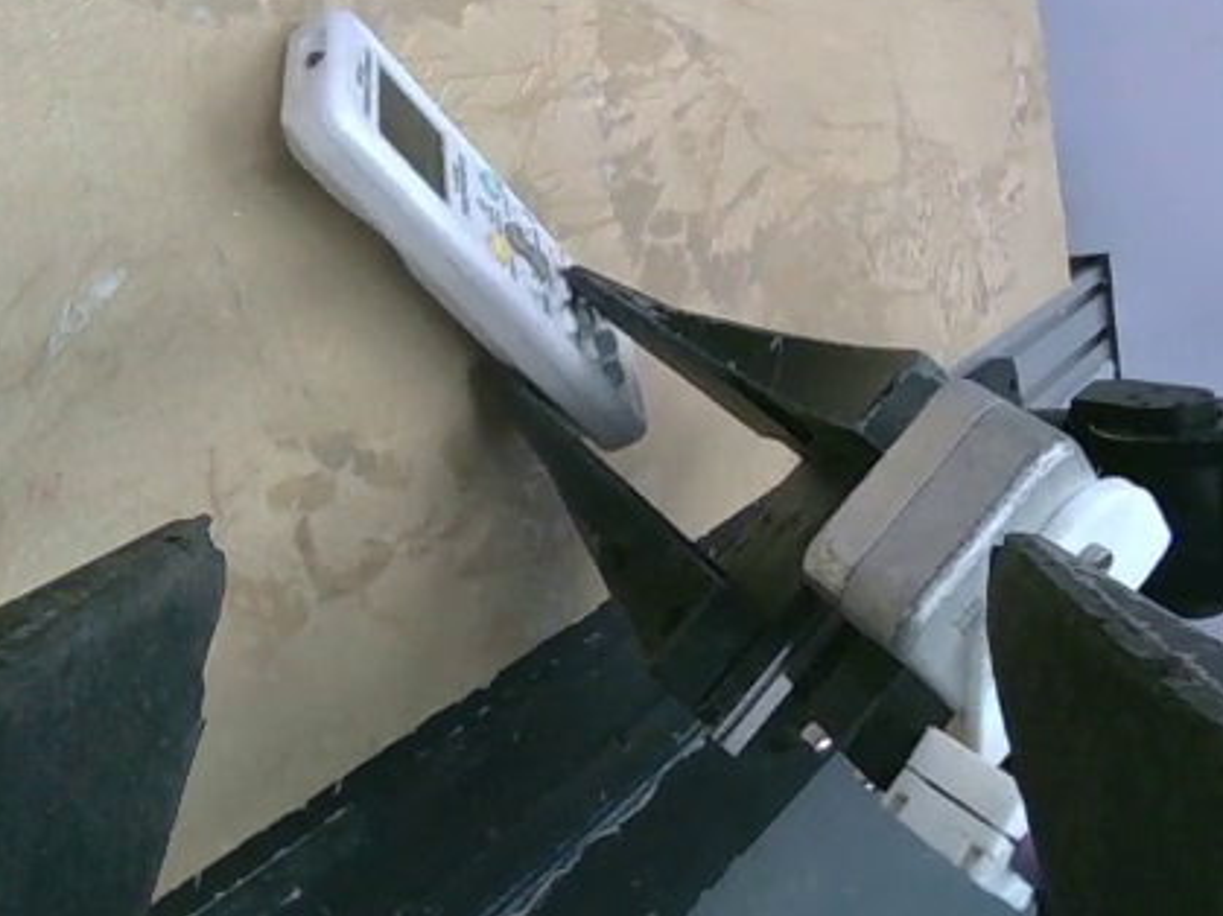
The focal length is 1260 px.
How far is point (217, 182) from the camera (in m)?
0.27
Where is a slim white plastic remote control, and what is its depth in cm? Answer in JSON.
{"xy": [375, 141], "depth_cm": 26.7}
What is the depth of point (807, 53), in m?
0.49
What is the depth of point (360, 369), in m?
0.30
